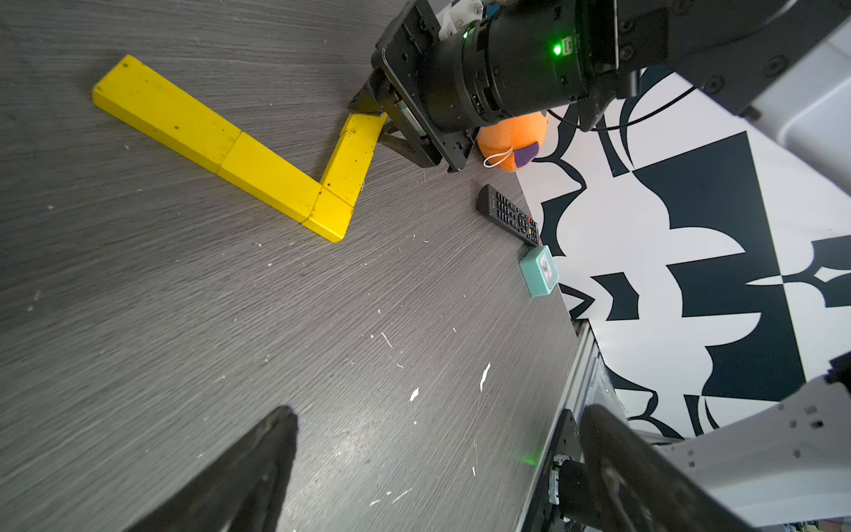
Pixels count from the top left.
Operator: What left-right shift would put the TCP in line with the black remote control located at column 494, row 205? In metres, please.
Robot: right 0.086 m
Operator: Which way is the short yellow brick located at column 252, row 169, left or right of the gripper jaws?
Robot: left
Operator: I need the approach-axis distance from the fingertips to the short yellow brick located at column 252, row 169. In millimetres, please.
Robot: approximately 142 mm
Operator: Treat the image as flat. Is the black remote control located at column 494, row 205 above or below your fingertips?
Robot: above
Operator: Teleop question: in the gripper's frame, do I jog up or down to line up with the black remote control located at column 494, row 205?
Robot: down
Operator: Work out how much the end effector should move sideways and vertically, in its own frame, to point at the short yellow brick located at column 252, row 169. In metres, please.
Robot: left 0.122 m, then up 0.047 m
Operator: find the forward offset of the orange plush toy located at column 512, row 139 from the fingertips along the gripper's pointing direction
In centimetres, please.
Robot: approximately 33.6 cm
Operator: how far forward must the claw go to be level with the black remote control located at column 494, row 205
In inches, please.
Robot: approximately 13.3 in
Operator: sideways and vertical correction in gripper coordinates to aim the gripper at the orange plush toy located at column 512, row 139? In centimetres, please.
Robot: right 10.1 cm, then up 4.1 cm
